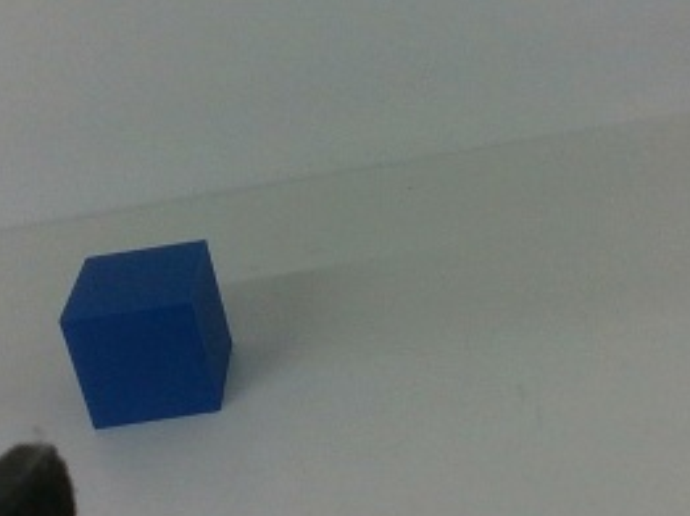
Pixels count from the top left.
I'm curious, is the blue cube @ (143, 322) narrower than 6 inches?
Options: No | Yes
Answer: Yes
Without touching the camera, which way should the blue cube @ (143, 322) be moved sideways so that it's centred horizontally in the frame?
Options: right | left
Answer: right
